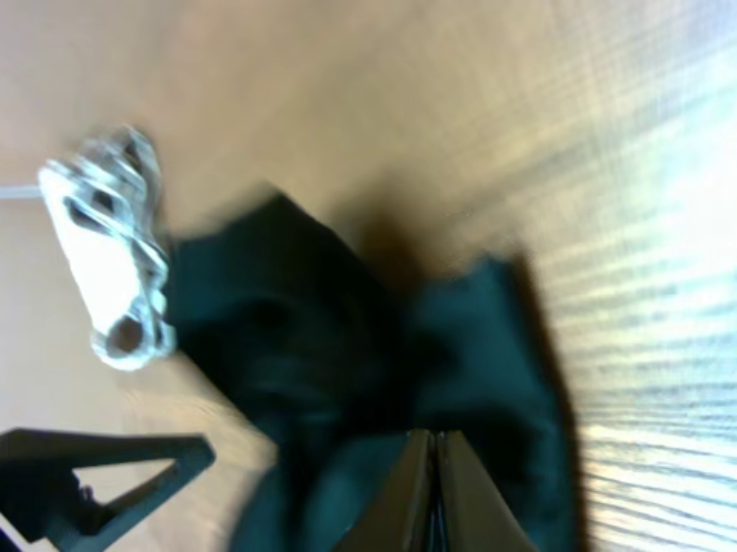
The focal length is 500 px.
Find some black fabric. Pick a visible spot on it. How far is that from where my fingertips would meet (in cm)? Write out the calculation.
Where the fingertips would meet: at (433, 456), depth ~ 9.5 cm
Black fabric: at (349, 367), depth ~ 25.1 cm
Ahead = object depth - fingertip depth = 25.1 - 9.5 = 15.6 cm
Right of the fingertips ~ -4.3 cm
Down from the fingertips ~ 1.2 cm
Straight-line distance = sqrt(ahead**2 + right**2 + down**2) = sqrt(15.6**2 + (-4.3)**2 + 1.2**2) = 16.2 cm
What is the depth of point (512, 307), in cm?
23.0
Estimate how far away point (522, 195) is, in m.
0.224
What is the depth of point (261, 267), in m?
0.229
